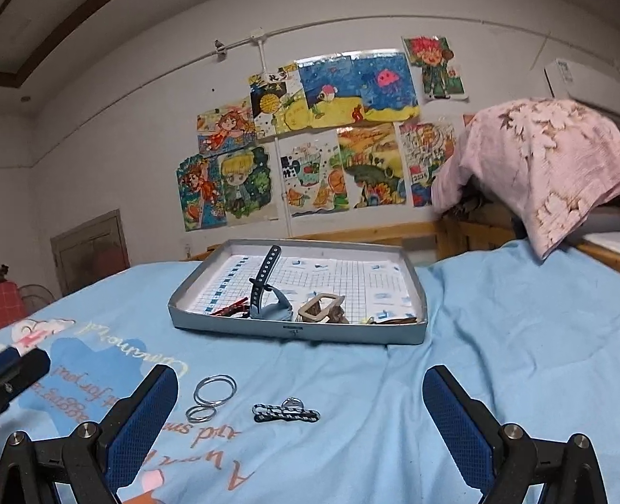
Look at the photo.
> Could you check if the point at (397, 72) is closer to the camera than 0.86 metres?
No
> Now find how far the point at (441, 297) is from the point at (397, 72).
Around 1.156 metres
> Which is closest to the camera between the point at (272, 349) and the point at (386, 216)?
The point at (272, 349)
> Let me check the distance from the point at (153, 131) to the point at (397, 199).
Around 1.312 metres
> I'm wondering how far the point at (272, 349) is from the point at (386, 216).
Around 1.014 metres
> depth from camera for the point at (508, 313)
Around 0.282 metres
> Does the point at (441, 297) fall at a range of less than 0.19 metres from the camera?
No
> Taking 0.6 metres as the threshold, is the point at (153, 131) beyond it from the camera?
Yes
